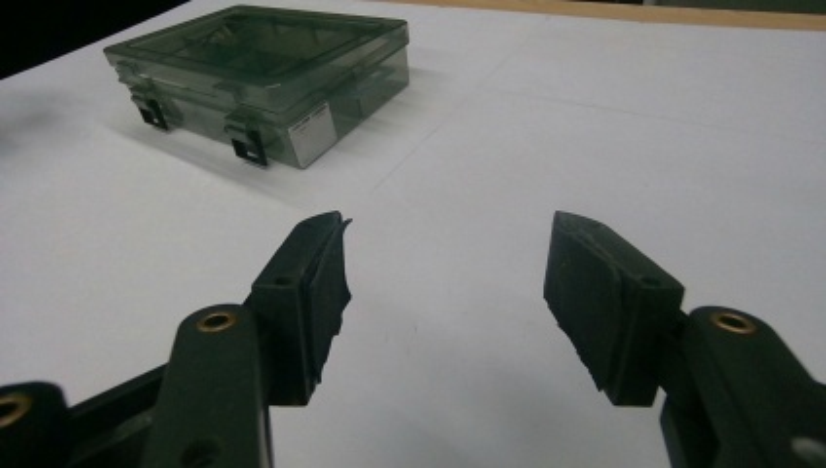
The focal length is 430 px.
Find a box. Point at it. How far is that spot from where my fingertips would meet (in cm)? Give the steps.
Where the fingertips would meet: at (445, 258), depth ≈ 11.2 cm
Box: at (267, 78), depth ≈ 23.8 cm
Ahead = object depth - fingertip depth = 23.8 - 11.2 = 12.6 cm
Right of the fingertips ≈ -9.0 cm
Down from the fingertips ≈ -9.4 cm
Distance = √(ahead² + right² + down²) = √(12.6² + (-9.0)² + (-9.4)²) = 18.1 cm
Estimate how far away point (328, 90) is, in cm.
26.1
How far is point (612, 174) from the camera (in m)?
0.231
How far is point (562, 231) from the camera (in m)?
0.094
